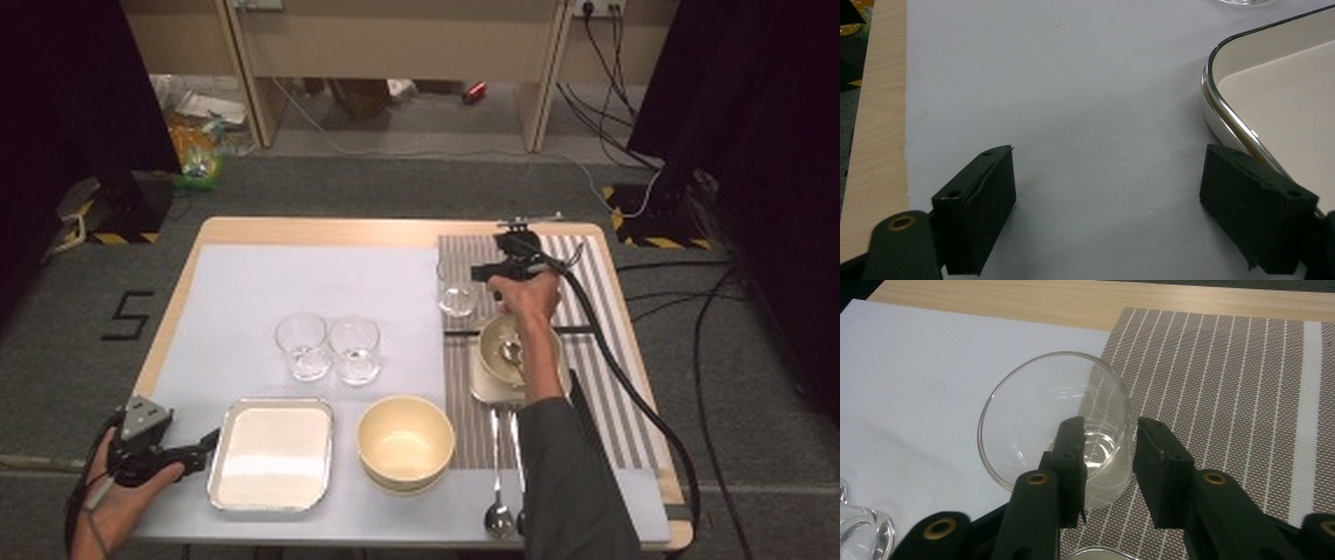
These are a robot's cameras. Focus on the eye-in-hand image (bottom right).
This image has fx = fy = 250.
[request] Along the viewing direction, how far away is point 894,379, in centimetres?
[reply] 29.1 cm
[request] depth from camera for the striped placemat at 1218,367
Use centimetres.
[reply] 20.0 cm
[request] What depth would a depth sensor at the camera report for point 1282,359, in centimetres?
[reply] 19.0 cm
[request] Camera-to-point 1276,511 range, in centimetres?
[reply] 15.1 cm
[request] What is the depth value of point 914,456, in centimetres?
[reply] 23.6 cm
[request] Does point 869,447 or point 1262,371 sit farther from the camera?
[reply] point 869,447
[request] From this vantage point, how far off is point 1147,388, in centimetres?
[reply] 20.8 cm
